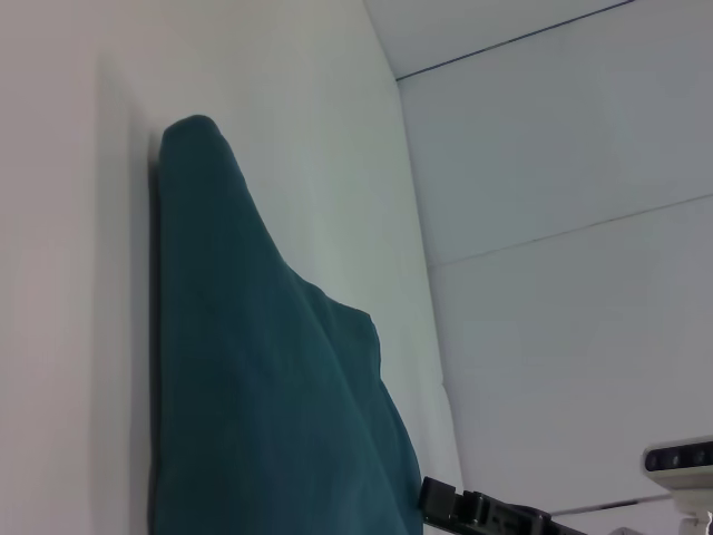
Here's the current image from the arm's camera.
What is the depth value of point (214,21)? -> 44.0 centimetres.
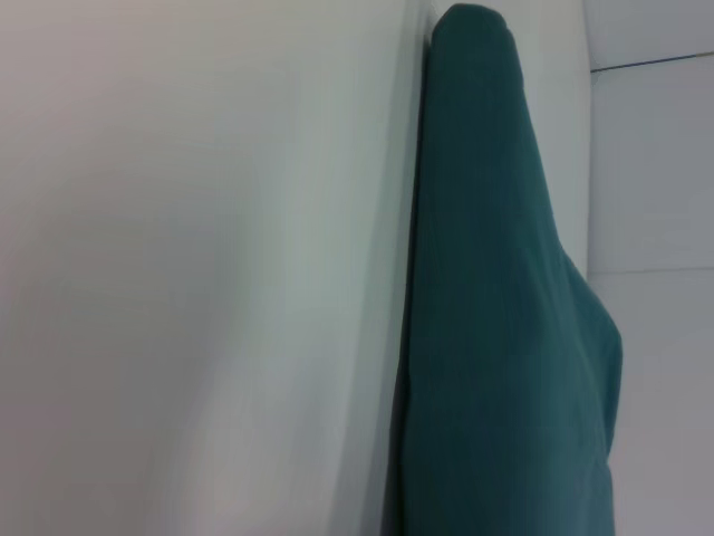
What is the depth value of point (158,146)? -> 12.4 centimetres.
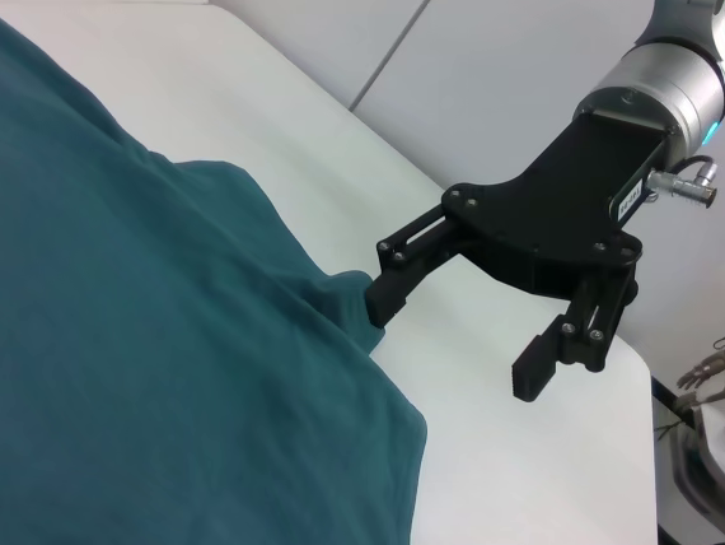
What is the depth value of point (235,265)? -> 45.6 centimetres.
